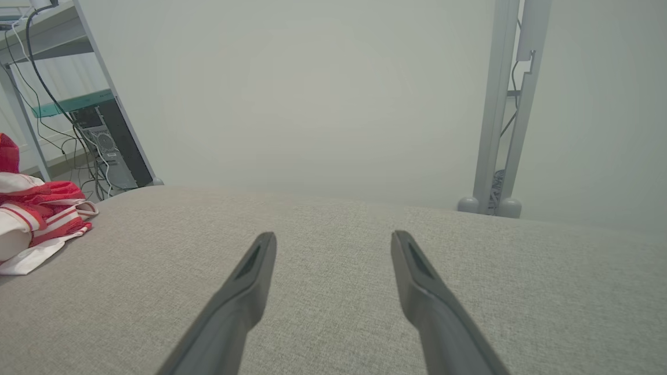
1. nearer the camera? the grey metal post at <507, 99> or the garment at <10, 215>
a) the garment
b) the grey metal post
a
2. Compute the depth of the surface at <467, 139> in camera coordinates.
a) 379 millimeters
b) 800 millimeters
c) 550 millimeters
c
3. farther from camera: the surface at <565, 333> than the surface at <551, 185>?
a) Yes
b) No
b
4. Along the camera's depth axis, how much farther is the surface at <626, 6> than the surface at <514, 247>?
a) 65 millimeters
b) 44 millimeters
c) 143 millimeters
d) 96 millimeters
c
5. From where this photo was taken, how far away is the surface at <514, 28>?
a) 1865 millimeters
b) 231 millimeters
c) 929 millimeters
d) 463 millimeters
d
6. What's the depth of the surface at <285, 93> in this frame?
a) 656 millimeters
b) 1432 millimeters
a
